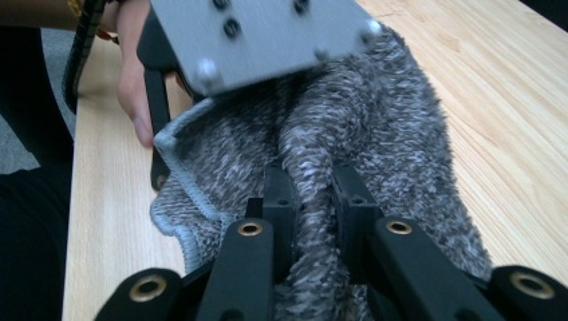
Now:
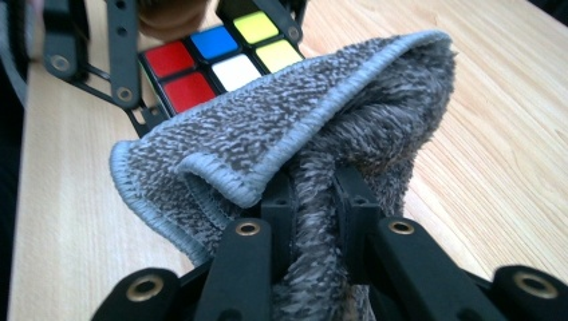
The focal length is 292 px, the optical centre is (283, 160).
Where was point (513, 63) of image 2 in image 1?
[538, 92]
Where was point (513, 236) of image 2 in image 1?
hidden
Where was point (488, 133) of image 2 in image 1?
[508, 165]
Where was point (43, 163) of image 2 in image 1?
[89, 189]
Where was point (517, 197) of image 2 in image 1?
[537, 234]
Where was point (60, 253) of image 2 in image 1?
[104, 274]
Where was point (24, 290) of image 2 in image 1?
[74, 307]
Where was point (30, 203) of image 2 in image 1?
[78, 226]
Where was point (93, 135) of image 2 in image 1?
[132, 163]
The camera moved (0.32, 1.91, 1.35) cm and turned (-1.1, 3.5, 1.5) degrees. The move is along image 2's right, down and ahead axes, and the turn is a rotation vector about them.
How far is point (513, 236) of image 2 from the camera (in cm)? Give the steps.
Match in image 1: hidden, so can't triangulate
Depth by eye ~ 20.0 cm
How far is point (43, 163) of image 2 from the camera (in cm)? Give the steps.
Match in image 1: (89, 189)
Lens distortion: small
Without the rotation = (89, 189) rotated by (1.1, -3.5, -1.5) degrees = (63, 190)
Parallax in y = 190 - 163 = 27 px
Pixels from centre = 190 - 160 = 30 px
Depth = (focal length * move down - pixels from centre * move ahead) / parallax = (292 * 1.91 - 30 * 1.35) / 27 = (557.72 - 40.5) / 27 = 517.22 / 27 = 19.2 cm
